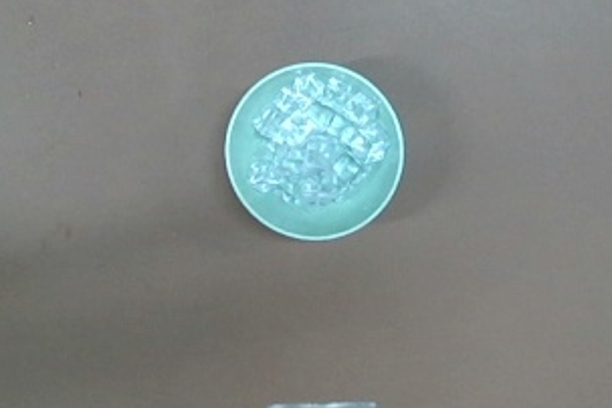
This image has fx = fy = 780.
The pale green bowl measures 5.3 inches across.
